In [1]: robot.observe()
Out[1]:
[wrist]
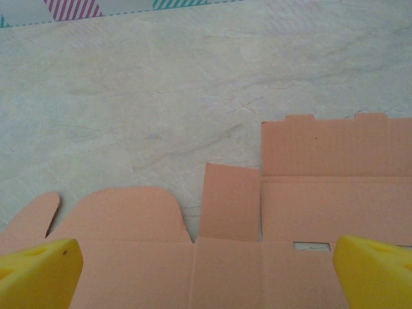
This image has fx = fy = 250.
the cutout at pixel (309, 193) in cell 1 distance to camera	165 mm.
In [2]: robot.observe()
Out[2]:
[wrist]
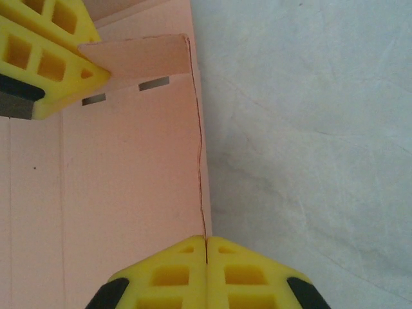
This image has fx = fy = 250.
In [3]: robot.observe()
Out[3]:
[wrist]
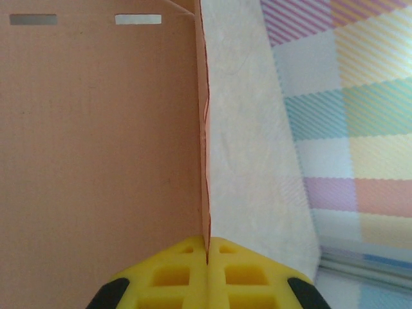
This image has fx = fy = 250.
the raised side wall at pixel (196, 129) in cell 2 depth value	148 mm.
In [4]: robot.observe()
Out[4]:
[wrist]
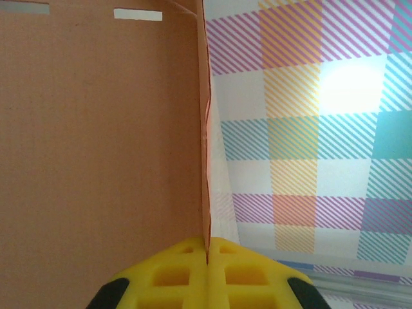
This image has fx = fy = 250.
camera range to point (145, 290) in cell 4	60 mm.
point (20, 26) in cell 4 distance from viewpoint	98 mm.
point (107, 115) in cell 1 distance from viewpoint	241 mm.
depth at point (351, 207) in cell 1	156 mm.
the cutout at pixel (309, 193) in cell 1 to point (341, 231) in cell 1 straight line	29 mm.
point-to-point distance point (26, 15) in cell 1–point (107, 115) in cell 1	338 mm.
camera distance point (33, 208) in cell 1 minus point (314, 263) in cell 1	47 mm.
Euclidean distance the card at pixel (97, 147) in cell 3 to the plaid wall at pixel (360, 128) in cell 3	418 mm.
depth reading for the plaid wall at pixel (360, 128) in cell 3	402 mm.
